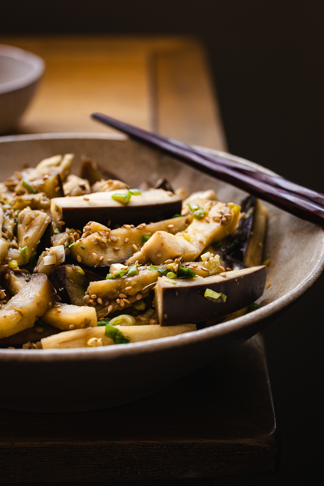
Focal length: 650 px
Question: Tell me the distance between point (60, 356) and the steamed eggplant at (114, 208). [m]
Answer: about 0.112 m

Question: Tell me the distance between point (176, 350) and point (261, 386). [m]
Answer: about 0.097 m

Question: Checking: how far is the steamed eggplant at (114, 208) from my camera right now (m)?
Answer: about 0.350 m

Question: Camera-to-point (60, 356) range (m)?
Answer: about 0.259 m

